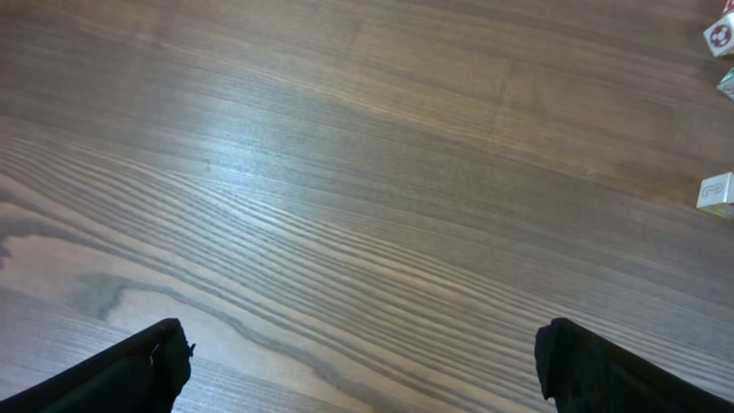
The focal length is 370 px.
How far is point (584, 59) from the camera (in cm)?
38.8
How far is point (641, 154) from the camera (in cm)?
36.6
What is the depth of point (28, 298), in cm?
34.2
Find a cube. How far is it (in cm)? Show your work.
Pixel: (715, 202)
Edge pixels: (715, 177), (715, 215)
Size in the image = 215 - 177 = 38 px
Physical size: about 3.6 cm
Distance from the camera = focal length * physical size / size in the image = 370 * 3.6 / 38 = 35.1 cm
